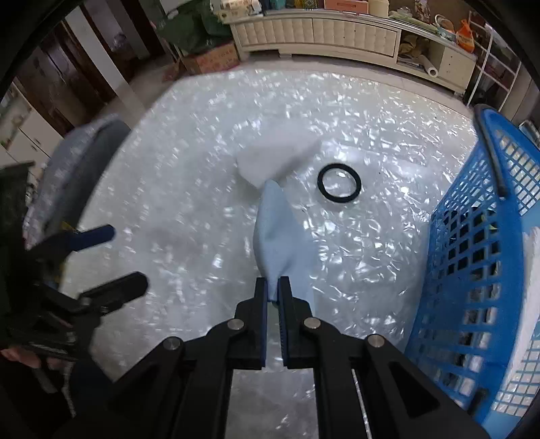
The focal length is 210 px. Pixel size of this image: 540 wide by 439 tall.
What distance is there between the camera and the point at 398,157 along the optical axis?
202mm

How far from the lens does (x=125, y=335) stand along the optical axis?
0.182m

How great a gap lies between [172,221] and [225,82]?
29.8 centimetres

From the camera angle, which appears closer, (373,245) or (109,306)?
(109,306)

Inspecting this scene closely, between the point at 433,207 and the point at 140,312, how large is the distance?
34.9 cm

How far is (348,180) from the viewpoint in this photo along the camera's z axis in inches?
7.93

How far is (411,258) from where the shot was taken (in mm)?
162

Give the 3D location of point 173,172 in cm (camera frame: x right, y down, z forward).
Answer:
(-13.2, -7.9, 25.2)

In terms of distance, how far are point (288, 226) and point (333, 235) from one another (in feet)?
0.185

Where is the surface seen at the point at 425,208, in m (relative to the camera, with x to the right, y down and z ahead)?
(0.165, -0.023, 0.175)

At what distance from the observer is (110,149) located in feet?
1.512

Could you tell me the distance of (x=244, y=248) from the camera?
195 mm

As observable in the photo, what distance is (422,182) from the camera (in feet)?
0.607

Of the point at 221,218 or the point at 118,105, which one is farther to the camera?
the point at 118,105

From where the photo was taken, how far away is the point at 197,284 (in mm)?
191

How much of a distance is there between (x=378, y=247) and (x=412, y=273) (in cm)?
4.3

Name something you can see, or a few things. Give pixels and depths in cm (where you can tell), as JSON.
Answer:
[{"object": "white foam block", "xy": [273, 162], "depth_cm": 22.2}, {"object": "light blue cloth", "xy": [277, 233], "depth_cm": 13.9}, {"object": "black ring", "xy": [338, 182]}, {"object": "blue basket", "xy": [479, 257]}]

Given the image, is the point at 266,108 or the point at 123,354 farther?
the point at 266,108
